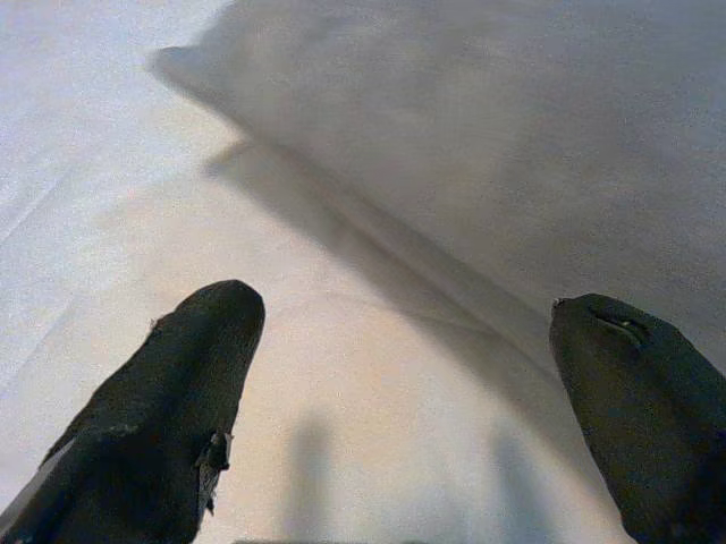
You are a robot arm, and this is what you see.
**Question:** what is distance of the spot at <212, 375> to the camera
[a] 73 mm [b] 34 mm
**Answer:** a

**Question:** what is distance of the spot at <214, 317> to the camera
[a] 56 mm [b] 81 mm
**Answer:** b

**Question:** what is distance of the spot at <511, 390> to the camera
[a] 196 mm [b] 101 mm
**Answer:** a

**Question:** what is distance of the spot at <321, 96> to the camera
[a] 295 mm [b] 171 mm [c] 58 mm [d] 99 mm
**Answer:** b

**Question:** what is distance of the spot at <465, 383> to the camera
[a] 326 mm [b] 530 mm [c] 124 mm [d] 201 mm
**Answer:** d

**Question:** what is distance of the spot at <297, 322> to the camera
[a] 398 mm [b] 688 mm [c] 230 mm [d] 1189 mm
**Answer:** c

